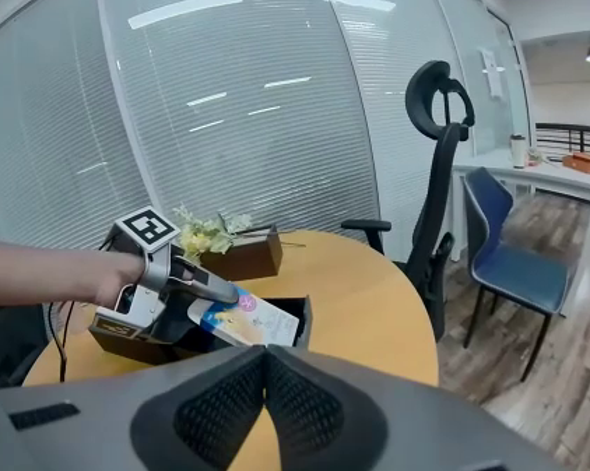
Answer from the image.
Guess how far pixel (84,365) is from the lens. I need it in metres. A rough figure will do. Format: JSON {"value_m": 0.28}
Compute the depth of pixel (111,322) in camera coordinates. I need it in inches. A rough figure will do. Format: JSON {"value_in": 6}
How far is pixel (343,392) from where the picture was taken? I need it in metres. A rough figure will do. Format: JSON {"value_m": 0.06}
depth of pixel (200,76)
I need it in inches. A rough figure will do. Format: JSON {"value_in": 29}
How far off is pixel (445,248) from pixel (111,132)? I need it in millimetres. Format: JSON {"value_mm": 1335}
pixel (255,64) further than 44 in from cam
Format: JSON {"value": false}
